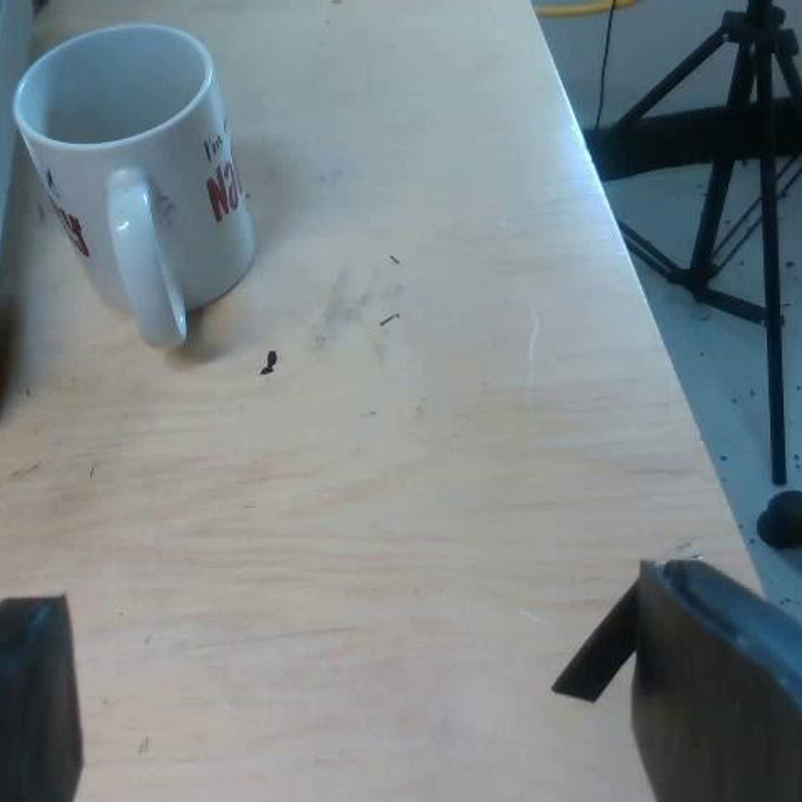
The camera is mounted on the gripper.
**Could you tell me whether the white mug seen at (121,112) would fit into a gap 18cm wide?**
yes

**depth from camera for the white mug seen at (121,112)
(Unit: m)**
0.450m

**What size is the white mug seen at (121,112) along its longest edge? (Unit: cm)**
12.0cm

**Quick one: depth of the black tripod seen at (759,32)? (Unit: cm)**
105.1cm

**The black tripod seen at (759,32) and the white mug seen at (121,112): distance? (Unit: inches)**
33.2in

